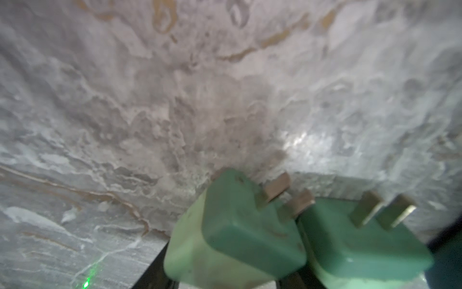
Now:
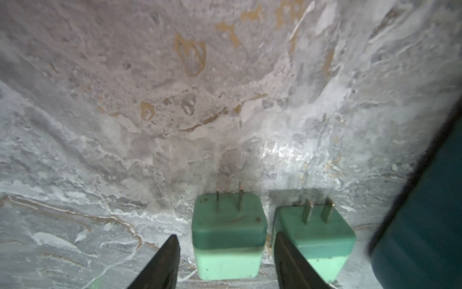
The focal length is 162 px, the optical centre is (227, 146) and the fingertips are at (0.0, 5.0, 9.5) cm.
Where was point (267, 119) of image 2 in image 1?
[374, 46]
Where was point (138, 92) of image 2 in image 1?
out of view
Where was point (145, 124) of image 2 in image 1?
[159, 40]
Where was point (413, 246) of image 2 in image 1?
out of view
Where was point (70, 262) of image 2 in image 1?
[59, 245]
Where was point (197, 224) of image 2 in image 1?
[233, 213]
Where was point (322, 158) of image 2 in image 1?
[436, 127]
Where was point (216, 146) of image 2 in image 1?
[274, 94]
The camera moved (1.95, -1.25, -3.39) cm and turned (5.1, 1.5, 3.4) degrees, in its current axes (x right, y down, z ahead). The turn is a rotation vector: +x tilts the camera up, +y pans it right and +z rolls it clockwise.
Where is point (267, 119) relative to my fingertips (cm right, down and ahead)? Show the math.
In image 1: (374, 46)
Lens distortion: small
Without the rotation = (374, 46) rotated by (-5.1, -1.5, -3.4) degrees = (354, 59)
Parallax in x = 354 - 267 = 87 px
Pixels from centre = 354 - 227 = 127 px
Depth = (focal length * move right - pixels from centre * move ahead) / parallax = (162 * 1.95 - 127 * (-3.39)) / 87 = (315.9 - (-430.53)) / 87 = 746.43 / 87 = 8.6 cm
Right of the camera = (x - centre x) * depth / focal length = (267 - 227) * 8.6 / 162 = 2.1 cm
Down from the camera = (y - centre y) * depth / focal length = (119 - 146) * 8.6 / 162 = -1.4 cm
Offset = (right, down, depth) - fingertips = (2.1, -1.4, 8.6) - (0.0, 5.0, 9.5) = (2.1, -6.4, -0.9) cm
Between the fingers? no
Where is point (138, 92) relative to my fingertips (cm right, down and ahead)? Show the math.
In image 1: out of view, so can't triangulate
Depth: about 7.6 cm
Right of the camera = (x - centre x) * depth / focal length = (138 - 227) * 7.6 / 162 = -4.2 cm
Down from the camera = (y - centre y) * depth / focal length = (92 - 146) * 7.6 / 162 = -2.5 cm
Offset = (right, down, depth) - fingertips = (-4.2, -2.5, 7.6) - (0.0, 5.0, 9.5) = (-4.2, -7.5, -1.9) cm
Between the fingers? no
